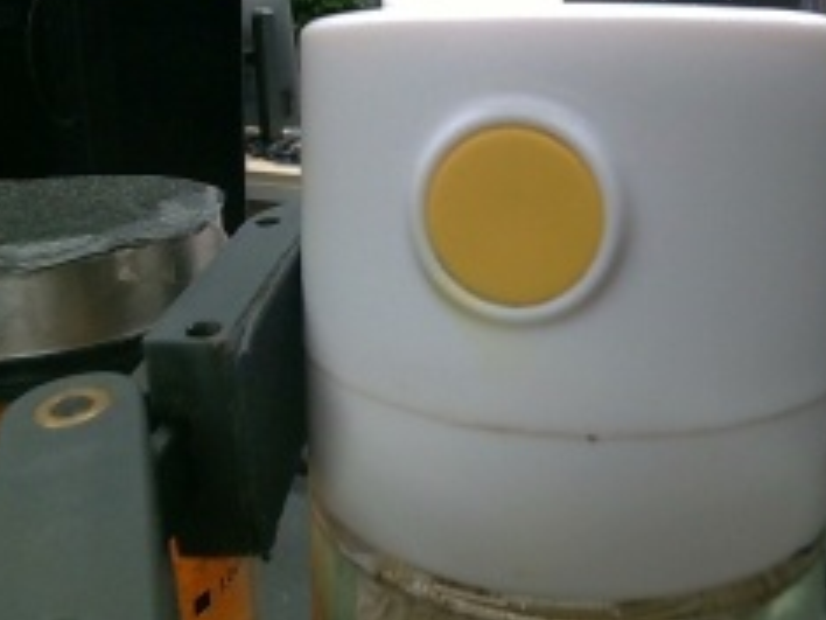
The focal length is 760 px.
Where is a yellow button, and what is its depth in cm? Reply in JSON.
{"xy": [516, 211], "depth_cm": 6.1}
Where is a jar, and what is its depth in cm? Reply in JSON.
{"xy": [15, 278], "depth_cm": 11.0}
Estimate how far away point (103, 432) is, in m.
0.06
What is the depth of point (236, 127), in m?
1.40
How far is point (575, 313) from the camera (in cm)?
6.2
